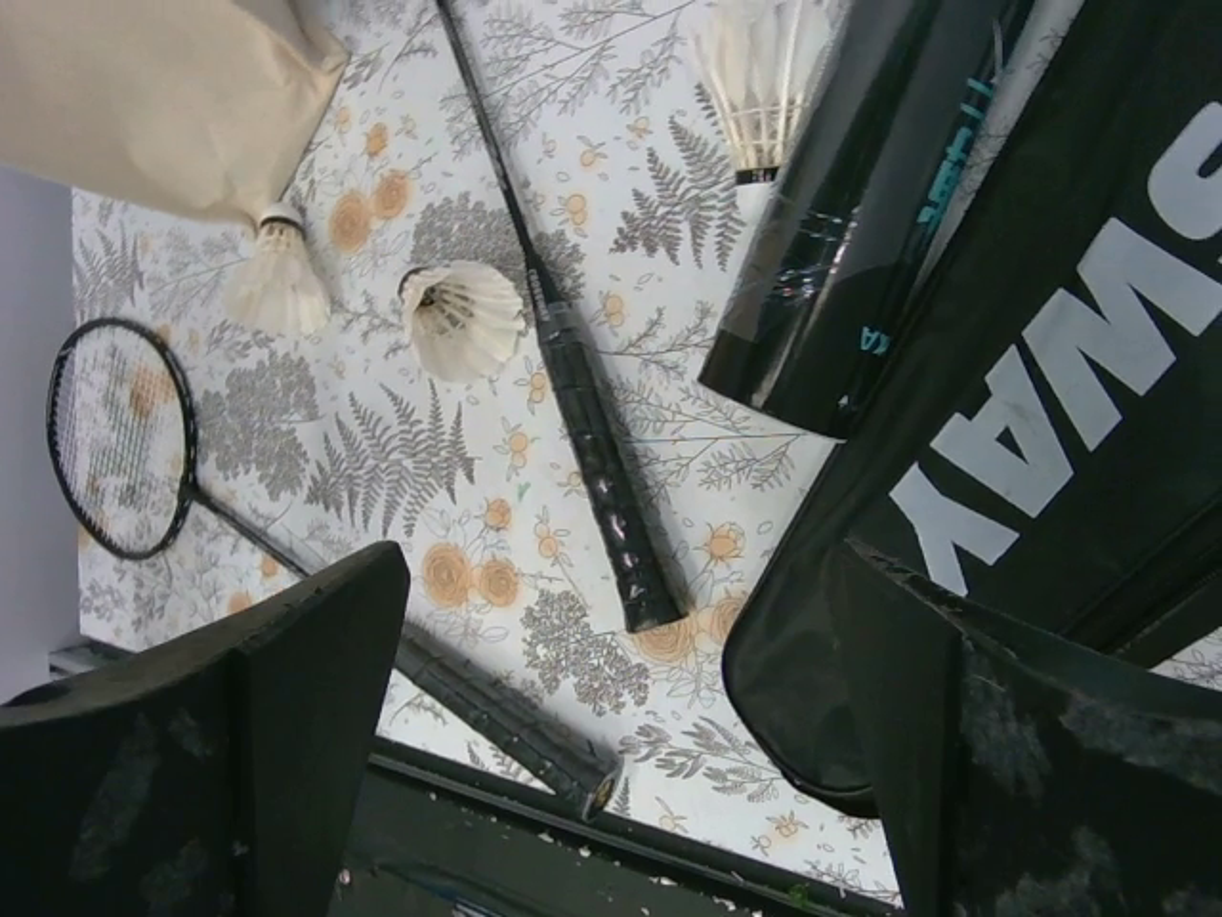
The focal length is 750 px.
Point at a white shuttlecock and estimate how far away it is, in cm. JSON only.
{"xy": [464, 319], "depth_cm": 42.1}
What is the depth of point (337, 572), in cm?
12.4
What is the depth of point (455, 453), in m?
0.445
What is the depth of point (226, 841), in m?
0.084
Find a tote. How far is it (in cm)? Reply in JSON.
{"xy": [180, 109], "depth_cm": 45.3}
